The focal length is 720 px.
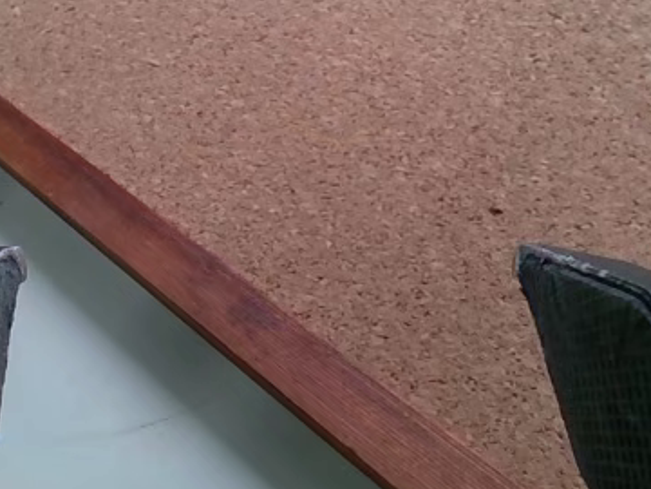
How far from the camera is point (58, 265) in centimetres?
19.7

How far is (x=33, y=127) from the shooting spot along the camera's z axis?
220mm

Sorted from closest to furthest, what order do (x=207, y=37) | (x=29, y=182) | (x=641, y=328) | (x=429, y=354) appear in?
(x=641, y=328), (x=429, y=354), (x=29, y=182), (x=207, y=37)

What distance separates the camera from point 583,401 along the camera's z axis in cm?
9.3

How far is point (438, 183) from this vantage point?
7.74 inches

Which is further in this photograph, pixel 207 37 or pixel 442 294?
pixel 207 37

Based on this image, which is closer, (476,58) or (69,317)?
(69,317)

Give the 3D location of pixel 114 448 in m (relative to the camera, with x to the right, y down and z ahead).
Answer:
(-0.051, 0.050, 0.170)

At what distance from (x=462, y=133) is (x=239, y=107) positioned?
0.066m

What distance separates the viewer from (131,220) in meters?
0.199

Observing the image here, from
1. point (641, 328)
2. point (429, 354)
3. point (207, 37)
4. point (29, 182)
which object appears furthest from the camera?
point (207, 37)

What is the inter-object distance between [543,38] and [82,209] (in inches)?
5.70

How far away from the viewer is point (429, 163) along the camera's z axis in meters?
0.200

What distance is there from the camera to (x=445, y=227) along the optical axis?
0.624 ft

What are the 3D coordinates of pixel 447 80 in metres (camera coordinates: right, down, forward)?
(0.035, -0.048, 0.214)

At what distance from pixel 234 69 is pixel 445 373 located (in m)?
0.117

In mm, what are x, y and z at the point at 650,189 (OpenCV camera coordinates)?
(80, -14, 189)

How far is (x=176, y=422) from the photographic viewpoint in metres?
0.171

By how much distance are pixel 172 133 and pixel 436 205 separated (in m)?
0.083

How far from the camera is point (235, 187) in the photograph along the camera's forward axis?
203mm

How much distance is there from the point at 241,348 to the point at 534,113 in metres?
0.104

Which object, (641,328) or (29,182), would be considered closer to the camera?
(641,328)

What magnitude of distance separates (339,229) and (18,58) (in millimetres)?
138
